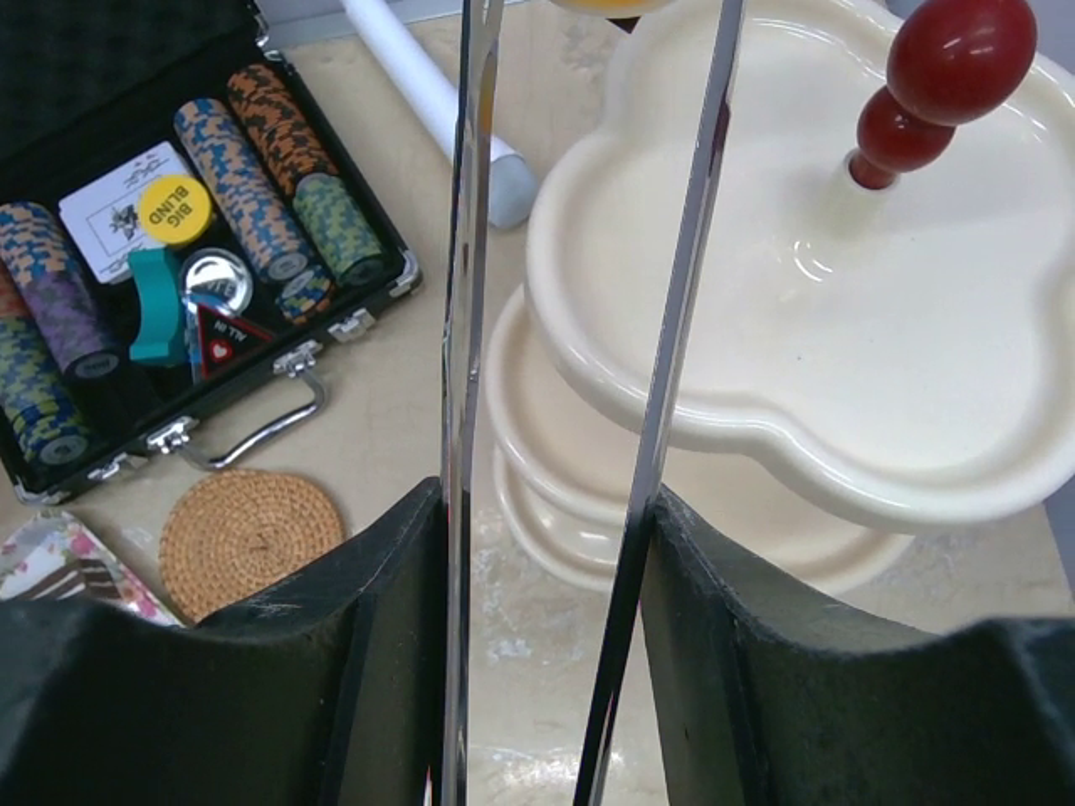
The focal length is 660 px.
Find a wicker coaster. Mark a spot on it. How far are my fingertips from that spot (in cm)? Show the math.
Where the fingertips would meet: pixel (544, 492), depth ≈ 14.9 cm
Wicker coaster: pixel (244, 528), depth ≈ 43.7 cm
Forward = object depth − fingertip depth = 43.7 − 14.9 = 28.8 cm
Right of the fingertips ≈ -20.2 cm
Down from the fingertips ≈ 5.8 cm
Distance = √(forward² + right² + down²) = √(28.8² + (-20.2)² + 5.8²) = 35.7 cm
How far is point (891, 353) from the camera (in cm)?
20.2
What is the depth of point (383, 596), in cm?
8.4
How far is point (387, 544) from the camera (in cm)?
10.1
